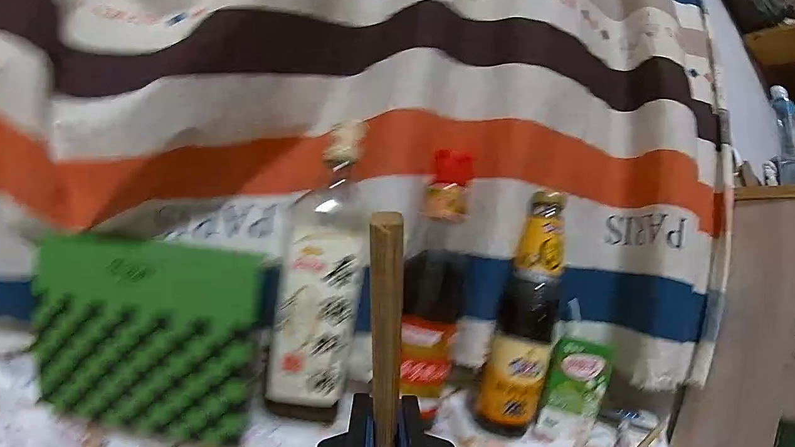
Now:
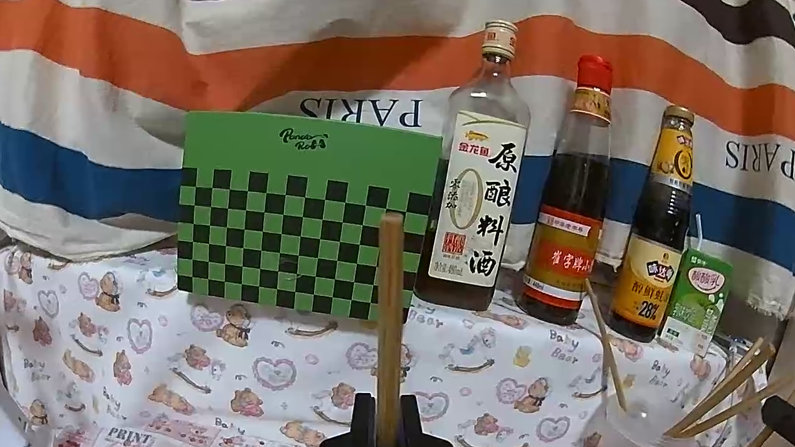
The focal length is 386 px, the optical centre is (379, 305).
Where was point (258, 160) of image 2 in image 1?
[96, 288]
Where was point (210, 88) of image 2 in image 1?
[72, 195]
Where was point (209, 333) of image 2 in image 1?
[73, 445]
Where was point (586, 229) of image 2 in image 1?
[438, 335]
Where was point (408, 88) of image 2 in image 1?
[263, 193]
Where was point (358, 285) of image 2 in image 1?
[192, 410]
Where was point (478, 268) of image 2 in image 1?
[315, 389]
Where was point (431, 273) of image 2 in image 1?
[268, 395]
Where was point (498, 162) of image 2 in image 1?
[336, 276]
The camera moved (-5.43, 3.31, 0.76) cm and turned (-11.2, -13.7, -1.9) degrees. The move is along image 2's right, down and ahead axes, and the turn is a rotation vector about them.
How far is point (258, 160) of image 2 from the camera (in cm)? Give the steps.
In image 1: (96, 288)
Lens distortion: too large to triangulate
Estimated depth ≈ 22.6 cm
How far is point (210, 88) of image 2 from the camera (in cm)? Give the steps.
In image 1: (72, 195)
Lens distortion: too large to triangulate
Estimated depth ≈ 27.3 cm
